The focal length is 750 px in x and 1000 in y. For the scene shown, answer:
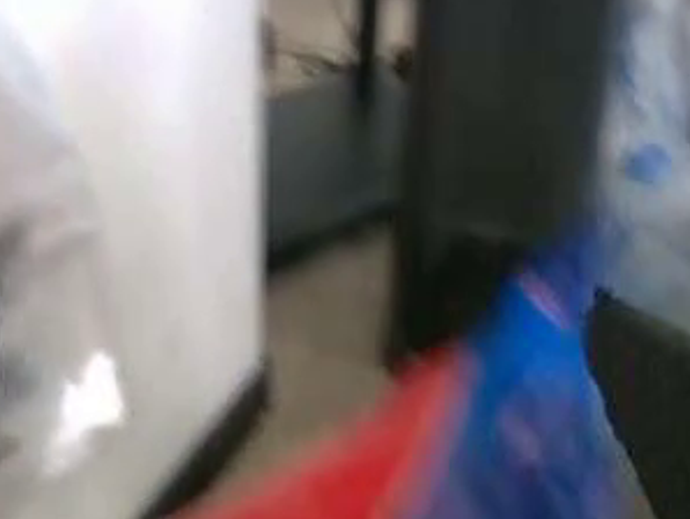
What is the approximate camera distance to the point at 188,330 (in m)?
0.687

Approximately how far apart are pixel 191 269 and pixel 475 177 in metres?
0.345

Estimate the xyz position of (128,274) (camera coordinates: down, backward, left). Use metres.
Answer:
(0.009, -0.581, 0.173)

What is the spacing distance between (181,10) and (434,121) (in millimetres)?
354

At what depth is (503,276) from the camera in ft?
2.892

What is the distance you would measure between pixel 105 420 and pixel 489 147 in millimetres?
521

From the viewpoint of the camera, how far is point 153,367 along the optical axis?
2.086 ft

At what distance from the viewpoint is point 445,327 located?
0.934 metres

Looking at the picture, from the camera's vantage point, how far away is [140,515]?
645 mm

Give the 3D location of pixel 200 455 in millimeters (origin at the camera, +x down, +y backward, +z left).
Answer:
(147, -737, 146)

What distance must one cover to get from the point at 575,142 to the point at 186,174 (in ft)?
1.362

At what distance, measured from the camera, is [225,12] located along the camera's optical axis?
2.210 ft

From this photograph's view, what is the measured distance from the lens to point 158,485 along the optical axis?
67.1 cm

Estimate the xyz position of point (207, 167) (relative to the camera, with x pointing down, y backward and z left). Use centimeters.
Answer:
(-6.2, -67.9, 12.7)

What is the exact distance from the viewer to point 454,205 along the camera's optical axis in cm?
88.5

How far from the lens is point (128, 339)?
1.947ft
